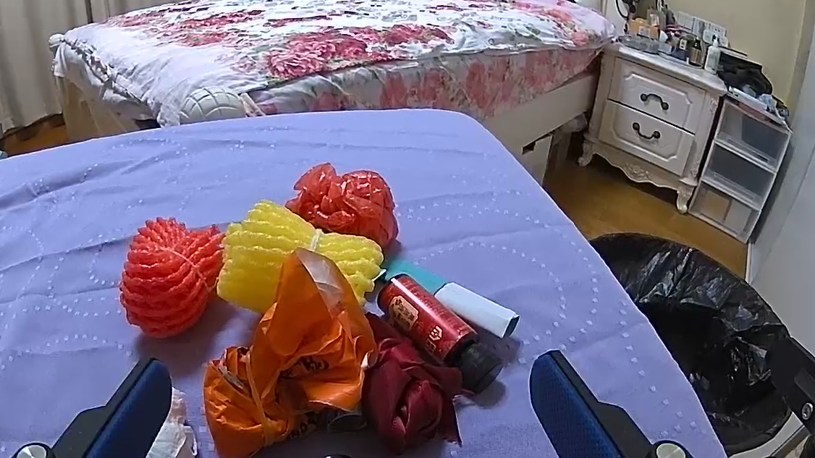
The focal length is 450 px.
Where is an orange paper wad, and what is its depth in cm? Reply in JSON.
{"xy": [304, 360], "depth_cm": 16.7}
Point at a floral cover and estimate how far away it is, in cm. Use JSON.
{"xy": [352, 34], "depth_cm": 81.3}
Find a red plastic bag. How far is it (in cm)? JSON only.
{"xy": [352, 204], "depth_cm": 26.1}
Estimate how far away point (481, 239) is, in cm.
28.8
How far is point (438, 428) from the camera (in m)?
0.177
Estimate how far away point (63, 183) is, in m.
0.368
